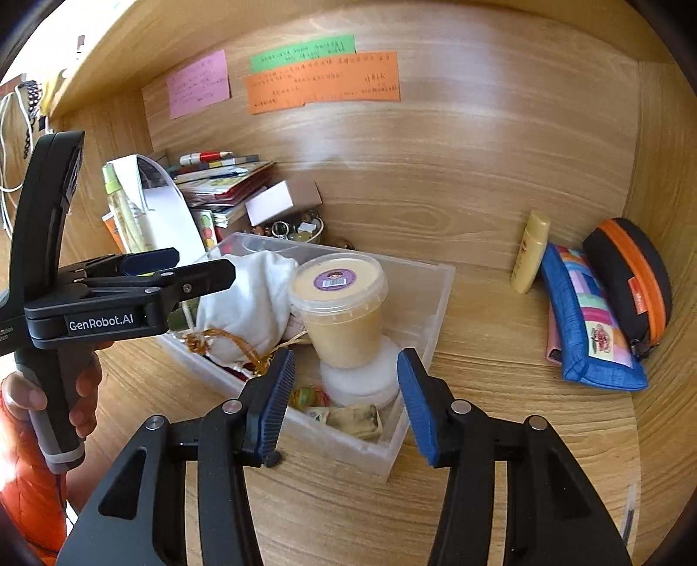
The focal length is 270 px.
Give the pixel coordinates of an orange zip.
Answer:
[632,279]

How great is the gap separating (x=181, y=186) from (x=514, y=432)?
15.72 inches

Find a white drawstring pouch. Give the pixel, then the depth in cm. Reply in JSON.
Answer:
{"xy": [248, 301], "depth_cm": 18.7}

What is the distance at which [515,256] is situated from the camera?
30.9 cm

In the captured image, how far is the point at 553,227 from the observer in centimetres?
26.2

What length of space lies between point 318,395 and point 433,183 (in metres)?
0.27

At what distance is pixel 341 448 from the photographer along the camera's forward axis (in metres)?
0.13

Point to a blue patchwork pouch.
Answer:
(588, 331)

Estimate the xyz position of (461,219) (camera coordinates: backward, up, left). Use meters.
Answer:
(-0.309, 0.089, -0.149)

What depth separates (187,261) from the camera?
1.139 feet

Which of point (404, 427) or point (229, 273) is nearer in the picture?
point (404, 427)

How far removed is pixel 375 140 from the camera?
287mm

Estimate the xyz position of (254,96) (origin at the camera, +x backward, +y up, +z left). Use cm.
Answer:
(-28.6, 26.7, 12.4)

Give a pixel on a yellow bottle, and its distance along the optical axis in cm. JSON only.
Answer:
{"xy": [529, 253], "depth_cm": 25.2}

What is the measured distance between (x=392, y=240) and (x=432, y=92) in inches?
8.03

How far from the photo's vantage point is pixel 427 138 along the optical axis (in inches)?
10.42

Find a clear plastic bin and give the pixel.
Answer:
(436, 279)

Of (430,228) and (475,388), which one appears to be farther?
(430,228)

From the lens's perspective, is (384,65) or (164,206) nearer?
(384,65)

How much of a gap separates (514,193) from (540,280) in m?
0.13

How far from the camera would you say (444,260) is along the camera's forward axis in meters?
0.35

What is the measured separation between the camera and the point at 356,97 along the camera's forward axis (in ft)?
0.85
